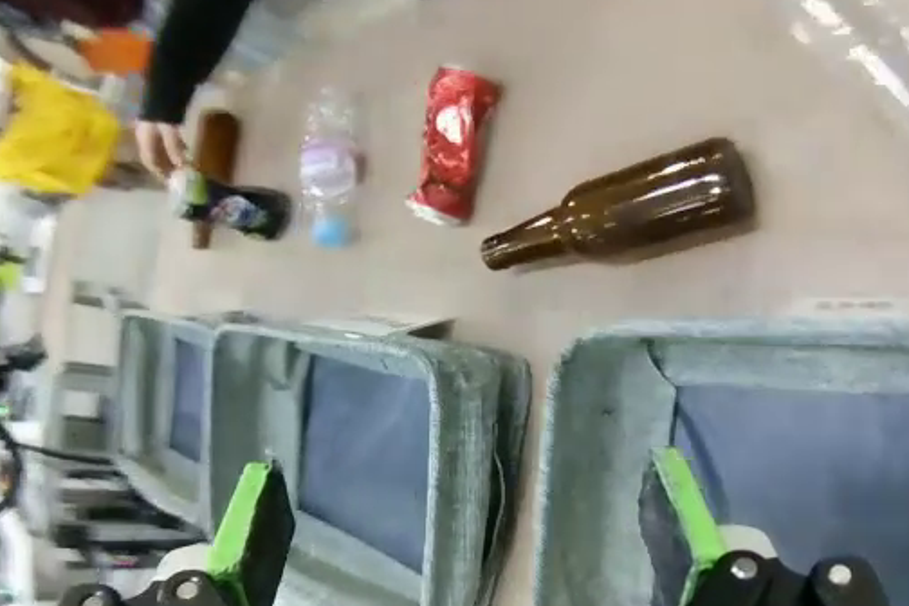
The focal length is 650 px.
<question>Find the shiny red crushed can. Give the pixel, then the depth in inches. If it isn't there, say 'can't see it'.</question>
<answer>(455, 145), 20.2 inches</answer>
